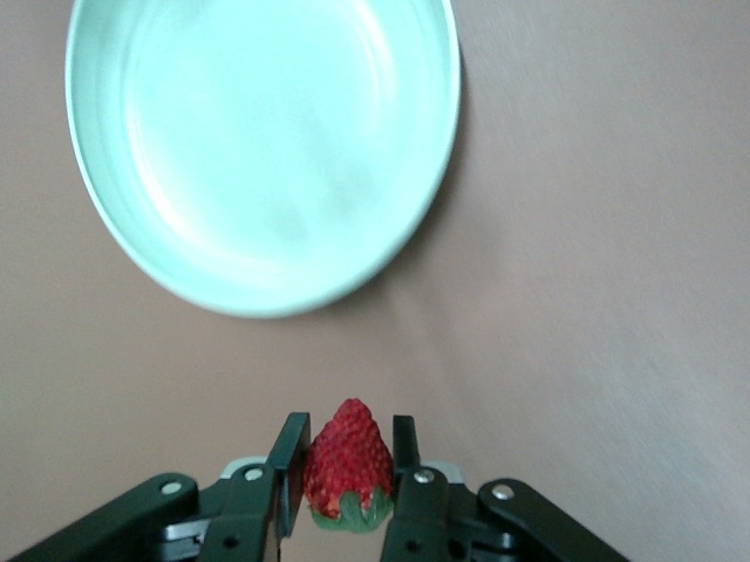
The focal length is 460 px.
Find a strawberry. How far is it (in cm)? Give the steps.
Position in the image: (348, 467)
Opposite edges: (348, 399), (348, 530)
Span in the image = 530 - 399 = 131 px
Physical span ≈ 4.0 cm
Depth = focal length * physical span / span in the image = 460 * 4.0 / 131 = 14.0 cm
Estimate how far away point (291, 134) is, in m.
0.22
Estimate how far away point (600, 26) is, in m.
0.18
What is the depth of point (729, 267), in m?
0.18
